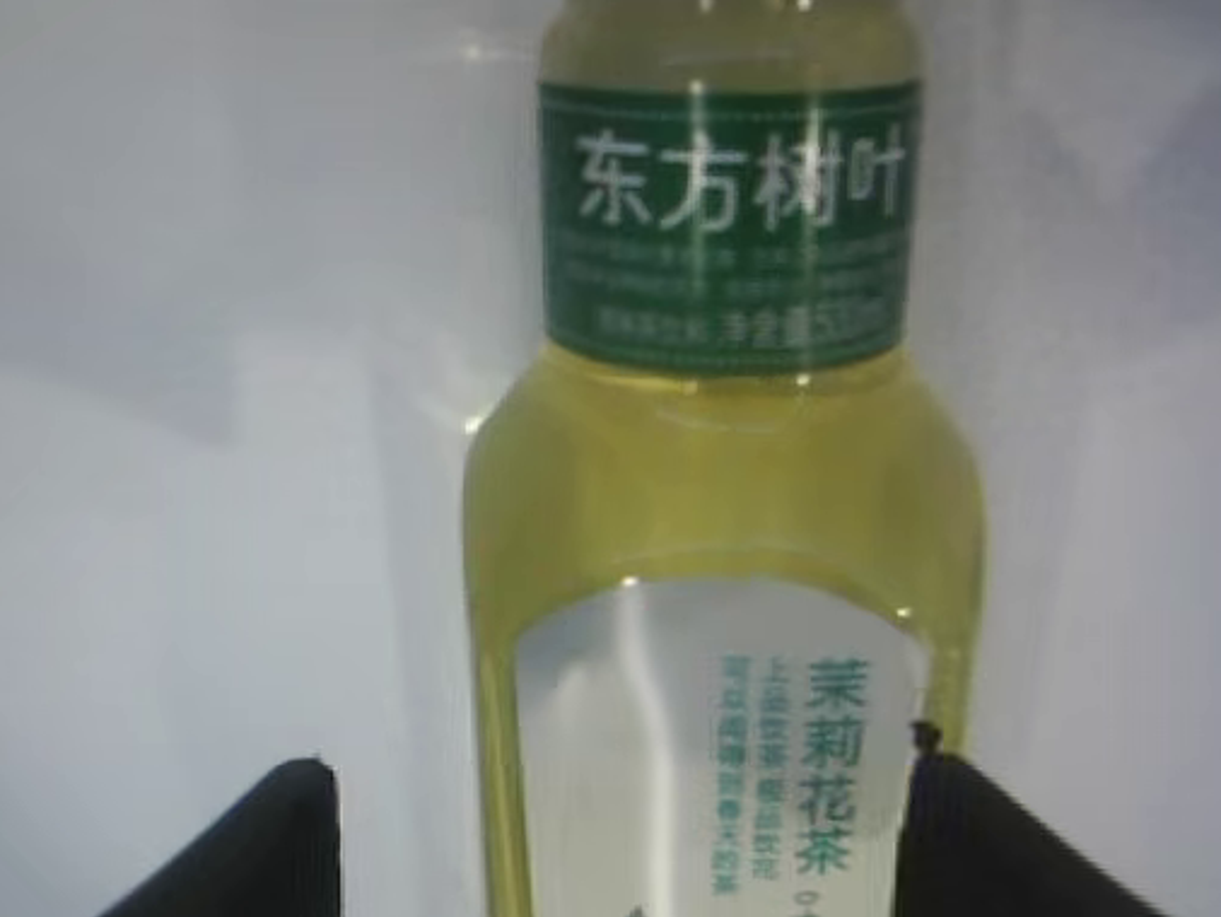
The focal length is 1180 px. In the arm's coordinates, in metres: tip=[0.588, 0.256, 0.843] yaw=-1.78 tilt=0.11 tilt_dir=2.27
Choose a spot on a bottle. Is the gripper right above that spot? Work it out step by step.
Bottle: pixel (722, 505)
Where the gripper would land: (626, 779)
Error right in the image: about 0.010 m
Error up in the image: about 0.032 m
Image right, in the arm's axes = (cos(yaw), sin(yaw)) = (cos(-1.78), sin(-1.78)) = (-0.208, -0.978)
Image up, in the arm's axes = (-sin(yaw), cos(yaw)) = (0.978, -0.208)
Move = error right * image right + error up * image up = 0.010 * (-0.208, -0.978) + 0.032 * (0.978, -0.208) = (0.029, -0.016) m
New position = tip + move = (0.588, 0.256) + (0.029, -0.016) = (0.617, 0.240) m
Distance to move = sqrt(0.029^2 + (-0.016)^2) = 0.033 m
Lined up (within 0.02 m)? 0.033 >= 0.02, so no
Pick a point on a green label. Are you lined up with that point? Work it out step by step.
Green label: pixel (727, 232)
Where the gripper would land: (626, 779)
Error right in the image: about 0.008 m
Error up in the image: about 0.057 m
Image right, in the arm's axes = (cos(yaw), sin(yaw)) = (cos(-1.78), sin(-1.78)) = (-0.208, -0.978)
Image up, in the arm's axes = (-sin(yaw), cos(yaw)) = (0.978, -0.208)
Move = error right * image right + error up * image up = 0.008 * (-0.208, -0.978) + 0.057 * (0.978, -0.208) = (0.054, -0.020) m
New position = tip + move = (0.588, 0.256) + (0.054, -0.020) = (0.642, 0.236) m
Distance to move = sqrt(0.054^2 + (-0.020)^2) = 0.058 m
Lined up (within 0.02 m)? 0.058 >= 0.02, so no
